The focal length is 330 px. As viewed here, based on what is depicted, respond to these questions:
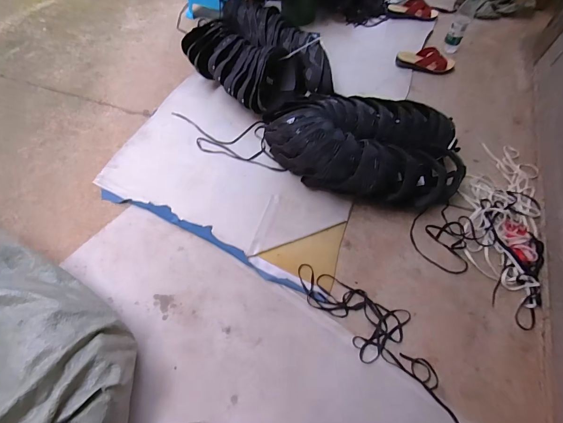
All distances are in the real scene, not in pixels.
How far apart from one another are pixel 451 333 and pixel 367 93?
2.937 ft

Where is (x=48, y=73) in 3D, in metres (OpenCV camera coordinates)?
(-0.958, -0.568, 1.316)

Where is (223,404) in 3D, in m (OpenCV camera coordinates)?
(-0.125, 0.413, 0.705)

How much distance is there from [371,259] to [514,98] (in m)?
1.03

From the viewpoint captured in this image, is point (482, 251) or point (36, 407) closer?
point (36, 407)

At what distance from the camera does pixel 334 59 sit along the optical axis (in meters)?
1.46

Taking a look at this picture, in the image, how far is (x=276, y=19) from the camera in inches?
49.98

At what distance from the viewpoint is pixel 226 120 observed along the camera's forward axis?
1158mm

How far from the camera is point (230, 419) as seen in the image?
69.0cm

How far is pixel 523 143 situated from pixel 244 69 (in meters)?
1.06

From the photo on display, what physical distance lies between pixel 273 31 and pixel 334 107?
1.543 feet

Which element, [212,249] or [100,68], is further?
[100,68]

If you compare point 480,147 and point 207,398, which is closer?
point 207,398

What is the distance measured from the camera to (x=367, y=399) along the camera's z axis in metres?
0.74

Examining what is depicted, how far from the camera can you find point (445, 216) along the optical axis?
1.02 m

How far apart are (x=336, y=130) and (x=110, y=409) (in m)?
0.81

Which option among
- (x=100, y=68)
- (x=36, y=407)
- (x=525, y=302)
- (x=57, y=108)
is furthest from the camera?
(x=100, y=68)

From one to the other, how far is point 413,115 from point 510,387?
2.515 ft

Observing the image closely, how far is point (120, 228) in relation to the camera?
92.2cm

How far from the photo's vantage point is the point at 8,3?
5.453 feet

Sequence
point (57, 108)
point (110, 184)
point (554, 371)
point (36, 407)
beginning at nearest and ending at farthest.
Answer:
1. point (36, 407)
2. point (554, 371)
3. point (110, 184)
4. point (57, 108)

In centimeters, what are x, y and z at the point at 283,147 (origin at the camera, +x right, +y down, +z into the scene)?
(0.5, -18.1, 93.4)

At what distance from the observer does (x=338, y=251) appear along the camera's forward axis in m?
0.93
